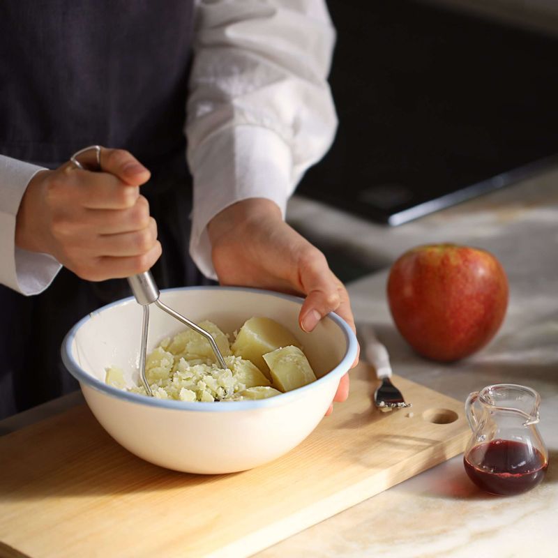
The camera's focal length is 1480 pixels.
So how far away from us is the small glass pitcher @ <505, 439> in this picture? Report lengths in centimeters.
About 92.9 centimeters.

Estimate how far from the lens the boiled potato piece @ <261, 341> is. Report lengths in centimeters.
About 99.1 centimeters.

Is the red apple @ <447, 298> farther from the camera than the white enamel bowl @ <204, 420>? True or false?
True.

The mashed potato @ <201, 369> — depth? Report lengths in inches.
About 37.8 inches.

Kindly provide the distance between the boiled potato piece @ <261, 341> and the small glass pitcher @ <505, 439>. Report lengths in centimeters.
About 17.6 centimeters.

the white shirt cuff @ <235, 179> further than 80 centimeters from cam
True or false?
True.

